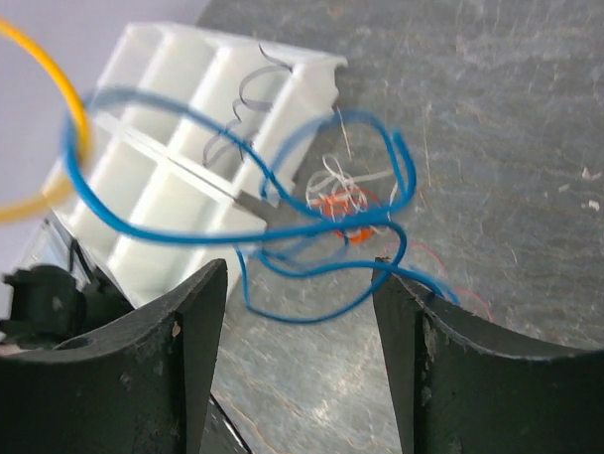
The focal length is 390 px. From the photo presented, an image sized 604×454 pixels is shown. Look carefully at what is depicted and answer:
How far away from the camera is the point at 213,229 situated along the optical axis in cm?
36.7

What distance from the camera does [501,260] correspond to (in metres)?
0.31

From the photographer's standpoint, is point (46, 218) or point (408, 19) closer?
point (408, 19)

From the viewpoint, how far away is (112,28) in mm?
614

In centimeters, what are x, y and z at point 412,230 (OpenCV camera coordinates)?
(9.9, 0.4, 34.9)

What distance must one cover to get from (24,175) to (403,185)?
62.5cm

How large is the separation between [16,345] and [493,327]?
0.46 metres

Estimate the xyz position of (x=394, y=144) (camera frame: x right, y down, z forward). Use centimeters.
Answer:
(9.1, -8.1, 38.0)

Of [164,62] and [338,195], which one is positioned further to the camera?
[164,62]

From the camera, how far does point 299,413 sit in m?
0.36

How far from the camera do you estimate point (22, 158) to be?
2.050 feet

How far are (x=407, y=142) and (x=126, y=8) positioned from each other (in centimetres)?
52.4

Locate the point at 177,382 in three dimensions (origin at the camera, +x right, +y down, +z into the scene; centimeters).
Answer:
(-2.9, 3.6, 9.0)

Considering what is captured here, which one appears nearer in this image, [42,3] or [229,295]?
[229,295]

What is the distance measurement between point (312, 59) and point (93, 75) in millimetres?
436

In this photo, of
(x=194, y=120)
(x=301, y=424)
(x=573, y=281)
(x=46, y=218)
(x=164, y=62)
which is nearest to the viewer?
(x=573, y=281)

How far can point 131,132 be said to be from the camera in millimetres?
484

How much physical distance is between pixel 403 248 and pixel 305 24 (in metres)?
0.32

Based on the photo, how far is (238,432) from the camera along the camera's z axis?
0.39 m

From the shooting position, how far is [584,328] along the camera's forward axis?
0.27 m

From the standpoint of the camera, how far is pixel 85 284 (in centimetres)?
56.5

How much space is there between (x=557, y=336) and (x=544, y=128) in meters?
0.16

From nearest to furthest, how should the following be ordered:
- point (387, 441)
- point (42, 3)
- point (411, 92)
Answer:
1. point (387, 441)
2. point (411, 92)
3. point (42, 3)
